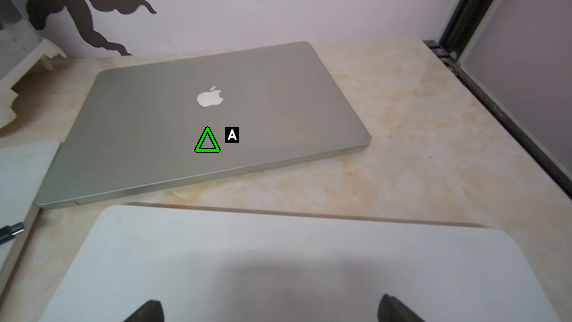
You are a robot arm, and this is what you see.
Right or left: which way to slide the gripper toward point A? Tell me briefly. From what I can see, left.
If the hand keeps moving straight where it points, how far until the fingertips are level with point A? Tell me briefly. About 0.162 metres along the axis.
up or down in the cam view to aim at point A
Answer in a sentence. Shift up, then it points at point A.
